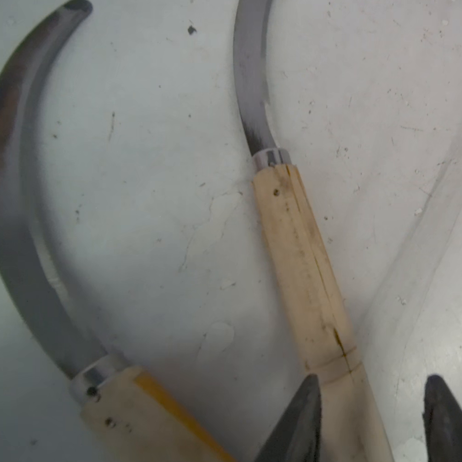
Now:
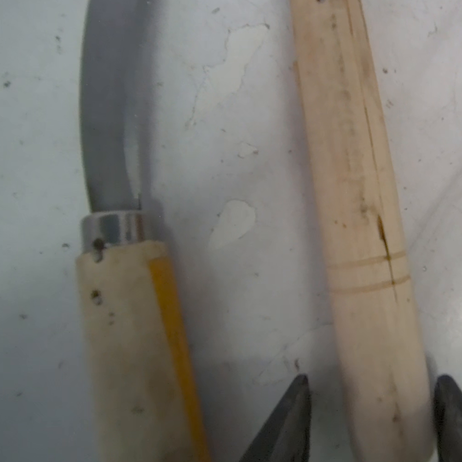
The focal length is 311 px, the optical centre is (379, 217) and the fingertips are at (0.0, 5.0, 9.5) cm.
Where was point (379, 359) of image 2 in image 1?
[348, 427]
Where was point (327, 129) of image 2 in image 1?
[292, 277]
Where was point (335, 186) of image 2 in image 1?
[302, 314]
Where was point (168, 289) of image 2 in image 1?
[158, 390]
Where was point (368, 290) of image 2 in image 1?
[334, 380]
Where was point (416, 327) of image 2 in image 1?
[371, 399]
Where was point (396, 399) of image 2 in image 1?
[364, 454]
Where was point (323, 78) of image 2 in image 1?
[284, 244]
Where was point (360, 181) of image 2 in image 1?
[319, 308]
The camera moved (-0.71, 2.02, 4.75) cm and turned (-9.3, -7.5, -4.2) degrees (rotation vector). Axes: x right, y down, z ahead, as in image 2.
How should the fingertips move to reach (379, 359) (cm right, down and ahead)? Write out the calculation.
In image 1: (348, 427)
Lens distortion: small, but non-square pixels can throw off triangulation
Depth by eye ≈ 8.1 cm
Right of the camera ≈ 0.0 cm
Down from the camera ≈ 3.5 cm
From the fingertips = (right, down, depth) - fingertips = (0.0, 3.5, 8.1) - (0.0, 5.0, 9.5) = (0.0, -1.5, -1.4) cm
Is that point where the fingertips would close? no
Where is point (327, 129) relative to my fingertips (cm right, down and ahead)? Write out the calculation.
In image 1: (292, 277)
Lens distortion: small, but non-square pixels can throw off triangulation
Depth by eye ≈ 8.2 cm
Right of the camera = (x - centre x) * depth / focal length = (327 - 379) * 8.2 / 311 = -1.4 cm
Down from the camera = (y - centre y) * depth / focal length = (129 - 217) * 8.2 / 311 = -2.3 cm
From the fingertips = (right, down, depth) - fingertips = (-1.4, -2.3, 8.2) - (0.0, 5.0, 9.5) = (-1.4, -7.3, -1.3) cm
Is that point where the fingertips would close? no
